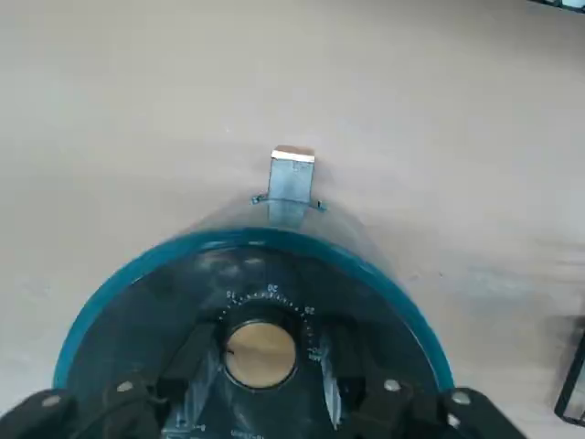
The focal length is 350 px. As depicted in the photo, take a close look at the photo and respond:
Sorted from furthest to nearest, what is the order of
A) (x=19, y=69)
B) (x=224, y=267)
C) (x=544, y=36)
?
(x=19, y=69)
(x=544, y=36)
(x=224, y=267)

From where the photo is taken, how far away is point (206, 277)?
0.550 ft

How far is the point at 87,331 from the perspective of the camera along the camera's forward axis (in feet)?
0.574

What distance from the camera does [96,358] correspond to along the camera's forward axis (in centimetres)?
17.6

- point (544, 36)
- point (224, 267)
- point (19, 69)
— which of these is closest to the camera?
point (224, 267)

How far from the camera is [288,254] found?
16.5 cm

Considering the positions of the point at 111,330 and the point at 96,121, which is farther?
the point at 96,121

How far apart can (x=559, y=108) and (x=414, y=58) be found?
17.5cm

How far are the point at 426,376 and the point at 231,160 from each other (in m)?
0.325

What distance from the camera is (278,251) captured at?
16.5 centimetres

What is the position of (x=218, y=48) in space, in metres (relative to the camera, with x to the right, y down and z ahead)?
(-0.089, -0.204, 0.408)

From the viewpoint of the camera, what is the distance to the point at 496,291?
42.7 centimetres

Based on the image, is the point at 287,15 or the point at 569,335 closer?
the point at 287,15

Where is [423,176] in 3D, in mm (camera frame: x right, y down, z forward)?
(151, -56, 415)

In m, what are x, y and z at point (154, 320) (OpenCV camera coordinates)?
(-0.069, 0.047, 0.172)

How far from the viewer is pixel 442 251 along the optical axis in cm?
42.5

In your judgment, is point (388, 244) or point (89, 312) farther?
point (388, 244)

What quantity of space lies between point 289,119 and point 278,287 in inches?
11.44

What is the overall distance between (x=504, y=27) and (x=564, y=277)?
0.300 metres

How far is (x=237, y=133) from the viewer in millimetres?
419

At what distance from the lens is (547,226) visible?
16.34 inches

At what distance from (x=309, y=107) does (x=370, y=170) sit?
103 mm

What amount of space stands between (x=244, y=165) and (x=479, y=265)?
0.307 metres
